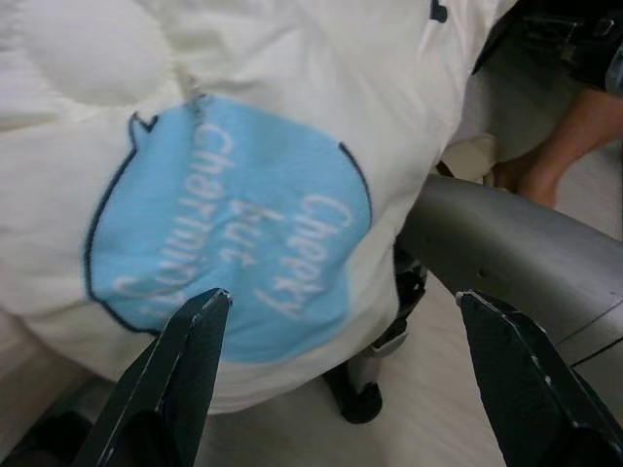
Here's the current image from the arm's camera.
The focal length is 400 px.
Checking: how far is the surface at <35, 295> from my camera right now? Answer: 11.4 centimeters
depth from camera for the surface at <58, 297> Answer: 11.4 centimeters
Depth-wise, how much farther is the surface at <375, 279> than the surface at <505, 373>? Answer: 10.7 centimeters
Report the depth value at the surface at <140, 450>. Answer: 6.7 centimeters
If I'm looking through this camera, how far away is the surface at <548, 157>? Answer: 85.1 centimeters
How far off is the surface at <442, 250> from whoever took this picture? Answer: 30.9 centimeters
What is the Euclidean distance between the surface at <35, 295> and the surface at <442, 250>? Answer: 26.6 centimeters
